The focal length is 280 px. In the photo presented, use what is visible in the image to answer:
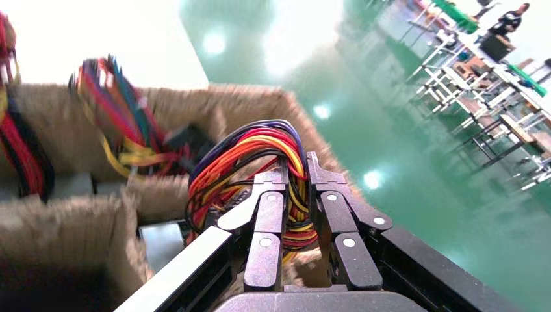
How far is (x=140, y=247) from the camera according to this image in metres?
0.186

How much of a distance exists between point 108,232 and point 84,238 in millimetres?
15

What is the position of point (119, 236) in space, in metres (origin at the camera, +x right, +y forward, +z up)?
(-0.109, 0.195, -0.054)

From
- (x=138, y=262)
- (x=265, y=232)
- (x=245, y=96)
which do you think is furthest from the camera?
(x=245, y=96)

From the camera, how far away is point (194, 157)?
248mm

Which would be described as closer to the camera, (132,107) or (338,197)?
(338,197)

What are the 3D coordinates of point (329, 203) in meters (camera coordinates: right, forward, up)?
(0.020, 0.110, -0.017)

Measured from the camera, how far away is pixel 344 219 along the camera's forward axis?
99 millimetres

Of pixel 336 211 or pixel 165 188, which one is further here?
pixel 165 188

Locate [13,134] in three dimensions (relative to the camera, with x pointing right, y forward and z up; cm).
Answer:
(-18.0, 19.2, 1.7)

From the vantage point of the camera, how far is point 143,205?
0.208 m

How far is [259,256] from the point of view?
0.082 metres

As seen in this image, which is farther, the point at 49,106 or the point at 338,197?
the point at 49,106

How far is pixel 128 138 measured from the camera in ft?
0.701

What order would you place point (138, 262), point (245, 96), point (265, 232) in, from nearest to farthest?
point (265, 232), point (138, 262), point (245, 96)

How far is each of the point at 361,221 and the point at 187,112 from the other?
20.3 cm

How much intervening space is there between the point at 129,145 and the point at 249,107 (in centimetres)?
13.2

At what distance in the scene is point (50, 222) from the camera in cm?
16.9

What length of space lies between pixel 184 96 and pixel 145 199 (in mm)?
95

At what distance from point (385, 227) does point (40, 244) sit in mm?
208

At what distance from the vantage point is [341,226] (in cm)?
9.6

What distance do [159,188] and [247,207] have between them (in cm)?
12.2

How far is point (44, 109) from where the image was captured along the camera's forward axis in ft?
0.637
